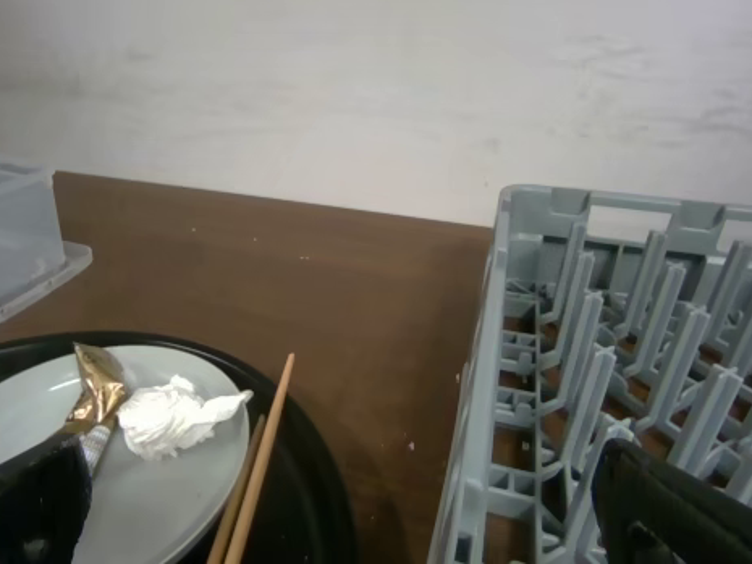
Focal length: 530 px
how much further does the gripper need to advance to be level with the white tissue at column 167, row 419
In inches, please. 6.5 inches
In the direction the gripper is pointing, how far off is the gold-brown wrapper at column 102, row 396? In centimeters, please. 19.2 centimeters
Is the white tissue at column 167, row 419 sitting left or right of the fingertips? Left
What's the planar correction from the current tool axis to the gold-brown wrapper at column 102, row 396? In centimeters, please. 14.6 centimeters left, 13.6 centimeters down
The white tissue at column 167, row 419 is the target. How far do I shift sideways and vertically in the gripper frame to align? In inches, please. 3.8 inches left, 5.1 inches down
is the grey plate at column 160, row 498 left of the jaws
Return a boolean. True
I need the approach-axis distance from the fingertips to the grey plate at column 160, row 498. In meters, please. 0.138 meters
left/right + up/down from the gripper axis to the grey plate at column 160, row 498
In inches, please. 3.8 inches left, 6.4 inches down
